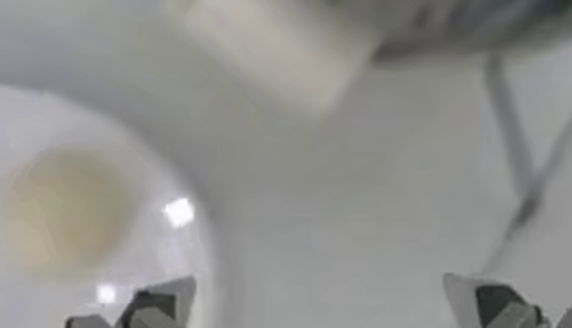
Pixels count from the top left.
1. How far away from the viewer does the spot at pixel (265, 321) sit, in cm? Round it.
50 centimeters
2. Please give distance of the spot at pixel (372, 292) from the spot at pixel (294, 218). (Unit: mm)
98 millimeters
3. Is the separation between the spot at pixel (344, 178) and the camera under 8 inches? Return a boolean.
False
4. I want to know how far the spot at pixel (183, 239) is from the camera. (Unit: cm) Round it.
46 centimeters
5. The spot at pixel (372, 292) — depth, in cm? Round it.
53 centimeters
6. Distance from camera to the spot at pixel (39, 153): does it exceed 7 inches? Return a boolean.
True
